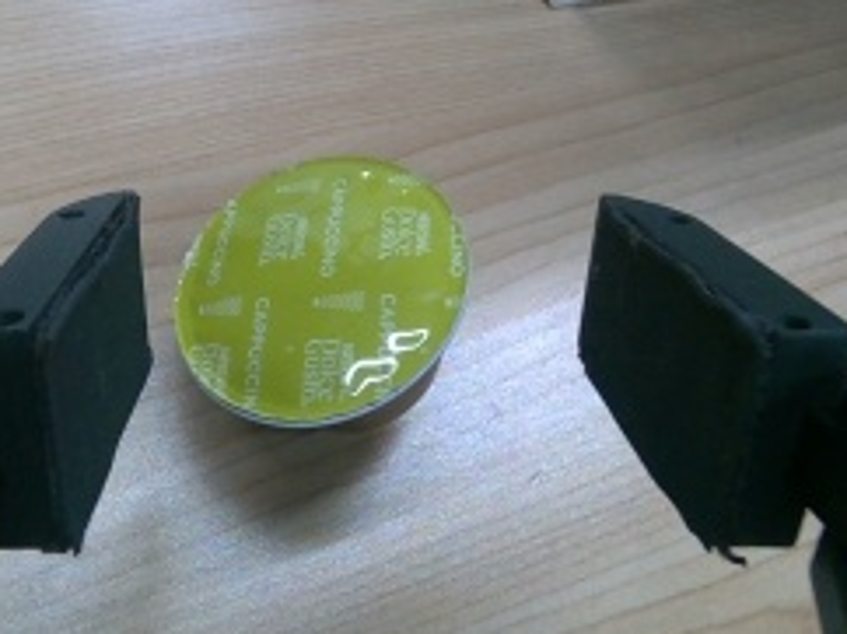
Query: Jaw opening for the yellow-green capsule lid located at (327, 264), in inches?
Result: Around 1.8 inches, I'd say.
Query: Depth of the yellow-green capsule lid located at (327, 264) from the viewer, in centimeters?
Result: Around 12.4 centimeters.
